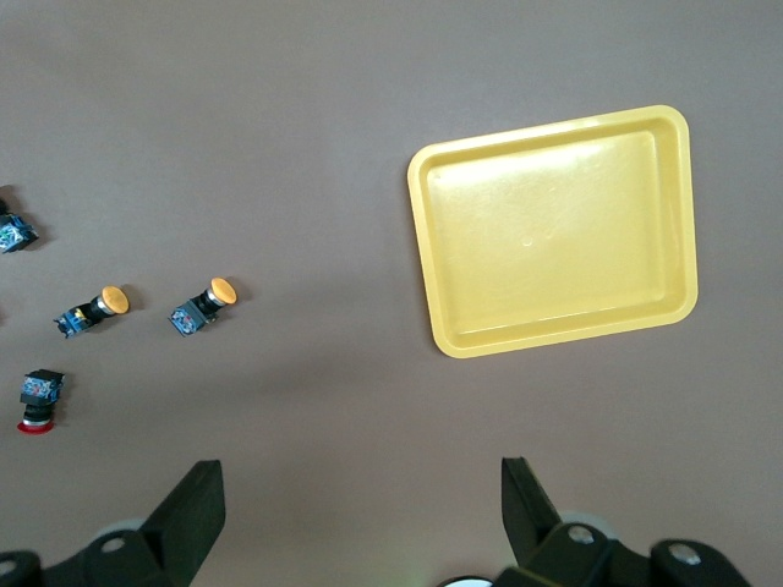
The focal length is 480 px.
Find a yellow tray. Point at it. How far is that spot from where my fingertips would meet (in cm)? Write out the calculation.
Where the fingertips would meet: at (363, 467), depth: about 16.4 cm
Yellow tray: at (556, 226), depth: about 59.4 cm
Ahead = object depth - fingertip depth = 59.4 - 16.4 = 43.0 cm
Right of the fingertips: about 21.4 cm
Down from the fingertips: about -14.6 cm
Total distance = sqrt(ahead^2 + right^2 + down^2) = sqrt(43.0^2 + 21.4^2 + (-14.6)^2) = 50.2 cm
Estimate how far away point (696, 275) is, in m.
0.582
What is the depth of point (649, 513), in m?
0.667
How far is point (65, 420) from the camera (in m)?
0.643
